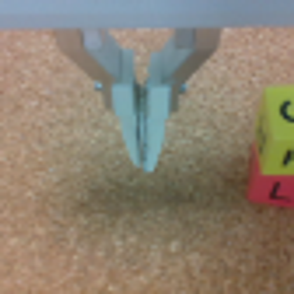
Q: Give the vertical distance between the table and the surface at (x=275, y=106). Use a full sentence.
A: Relative to the table, the height of the surface at (x=275, y=106) is 2.7 inches.
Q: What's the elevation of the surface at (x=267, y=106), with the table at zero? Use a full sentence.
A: Measured up from the table, the surface at (x=267, y=106) is at 2.7 inches.
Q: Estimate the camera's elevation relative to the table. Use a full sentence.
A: The camera is 8.4 inches above the table.
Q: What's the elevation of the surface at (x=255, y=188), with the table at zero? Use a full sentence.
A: Relative to the table, the height of the surface at (x=255, y=188) is 0.7 inches.
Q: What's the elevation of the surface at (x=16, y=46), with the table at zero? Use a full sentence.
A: Relative to the table, the height of the surface at (x=16, y=46) is 0.0 inches.
